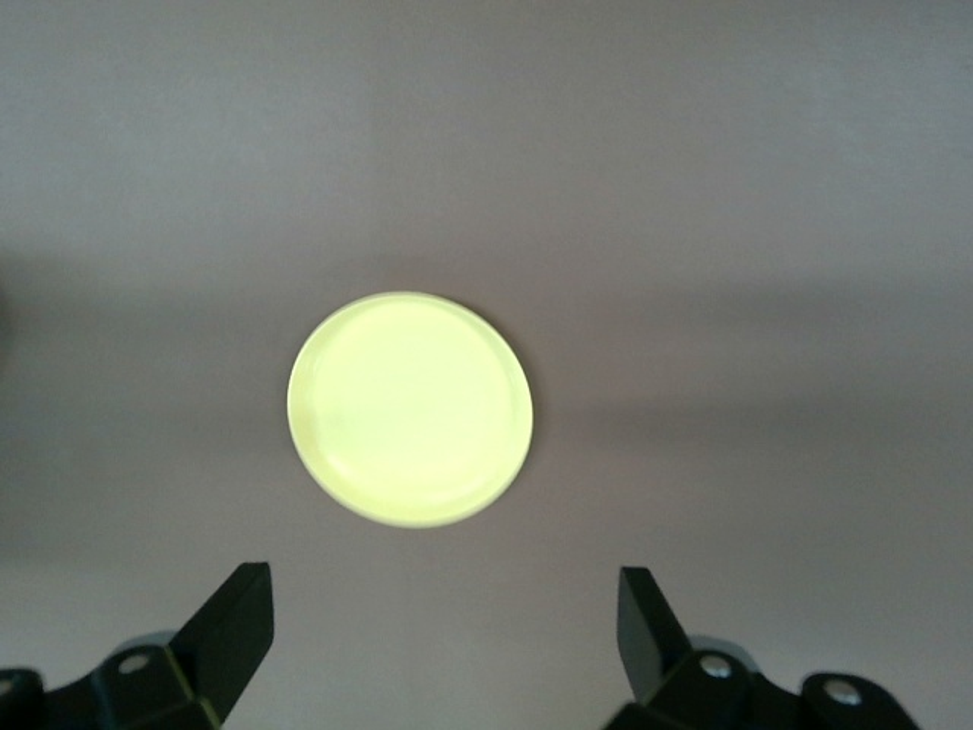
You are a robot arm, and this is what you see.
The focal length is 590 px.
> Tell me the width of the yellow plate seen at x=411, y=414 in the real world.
About 18.3 cm across.
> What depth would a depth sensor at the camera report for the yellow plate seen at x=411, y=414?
It's roughly 45.2 cm from the lens.
